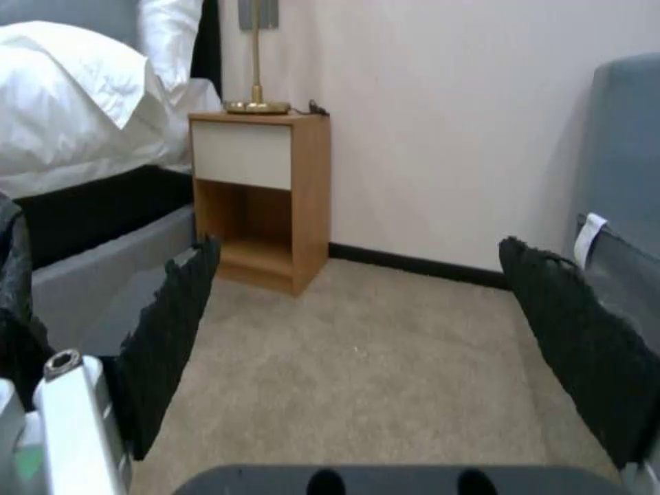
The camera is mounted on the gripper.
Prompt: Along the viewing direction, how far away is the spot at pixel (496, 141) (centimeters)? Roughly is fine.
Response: Approximately 112 centimeters.

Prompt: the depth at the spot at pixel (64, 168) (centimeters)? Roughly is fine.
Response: Depth: 79 centimeters.

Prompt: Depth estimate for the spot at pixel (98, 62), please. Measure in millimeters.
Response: That's 834 millimeters.

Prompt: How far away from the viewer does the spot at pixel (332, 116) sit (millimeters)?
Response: It's 1302 millimeters away.

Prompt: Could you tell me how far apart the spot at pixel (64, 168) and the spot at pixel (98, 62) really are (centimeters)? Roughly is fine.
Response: The distance is about 22 centimeters.

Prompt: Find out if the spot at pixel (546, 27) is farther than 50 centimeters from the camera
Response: Yep

